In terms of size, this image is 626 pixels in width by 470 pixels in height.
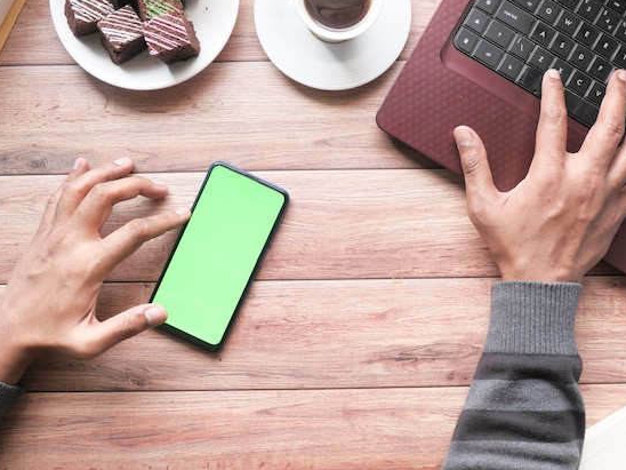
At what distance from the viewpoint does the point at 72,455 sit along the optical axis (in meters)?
0.91

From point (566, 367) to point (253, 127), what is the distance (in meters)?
0.51

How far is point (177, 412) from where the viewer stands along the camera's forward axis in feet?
3.00

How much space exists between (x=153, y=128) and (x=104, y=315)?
26 cm

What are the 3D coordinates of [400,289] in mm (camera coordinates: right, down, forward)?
(117, 74, 920)

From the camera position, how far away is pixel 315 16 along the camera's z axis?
88 cm

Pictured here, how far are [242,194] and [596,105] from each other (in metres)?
0.47

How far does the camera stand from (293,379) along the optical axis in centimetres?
91

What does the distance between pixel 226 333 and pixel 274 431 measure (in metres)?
0.15

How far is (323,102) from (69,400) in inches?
20.7

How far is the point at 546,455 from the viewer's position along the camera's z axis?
0.83 meters

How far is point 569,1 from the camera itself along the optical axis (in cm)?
85

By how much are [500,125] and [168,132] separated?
17.3 inches

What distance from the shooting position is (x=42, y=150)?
0.93 m

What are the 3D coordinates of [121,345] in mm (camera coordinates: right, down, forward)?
(-256, 148, 917)

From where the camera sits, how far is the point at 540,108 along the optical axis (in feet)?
2.83

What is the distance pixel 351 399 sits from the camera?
0.91 m

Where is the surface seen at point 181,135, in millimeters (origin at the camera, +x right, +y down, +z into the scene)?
(-178, -134, 926)
